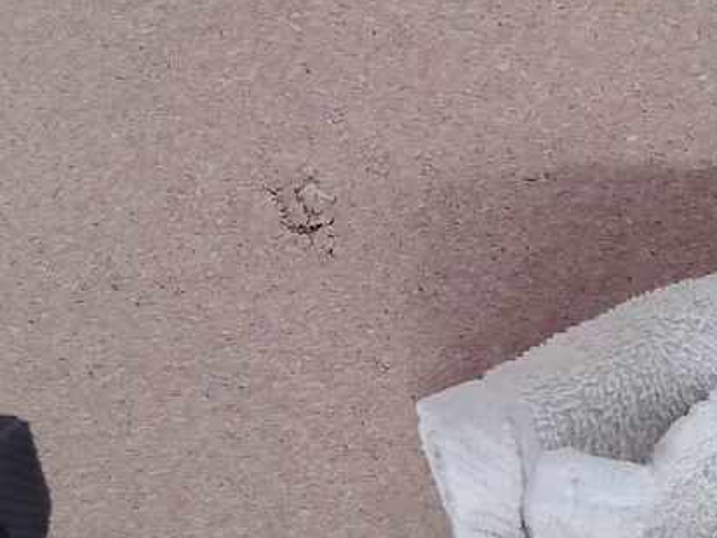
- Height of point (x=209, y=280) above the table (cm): 0
